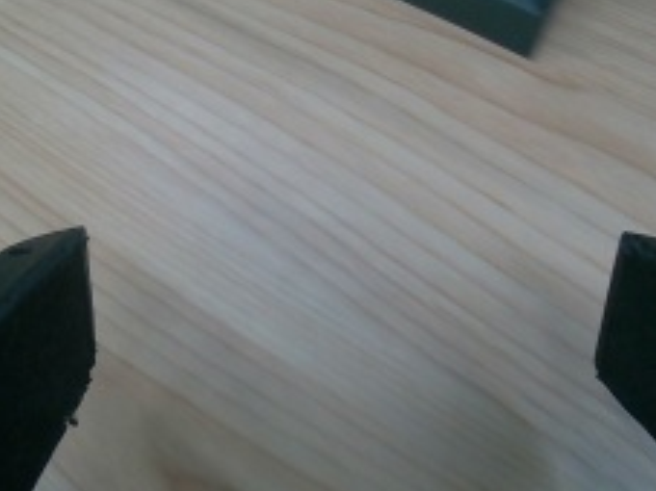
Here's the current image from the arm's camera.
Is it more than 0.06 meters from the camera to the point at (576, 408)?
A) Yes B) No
A
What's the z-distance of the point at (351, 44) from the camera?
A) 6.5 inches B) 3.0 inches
A
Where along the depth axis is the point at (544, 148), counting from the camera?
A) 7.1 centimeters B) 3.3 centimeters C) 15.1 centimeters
C
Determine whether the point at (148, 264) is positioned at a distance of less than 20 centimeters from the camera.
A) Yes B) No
A
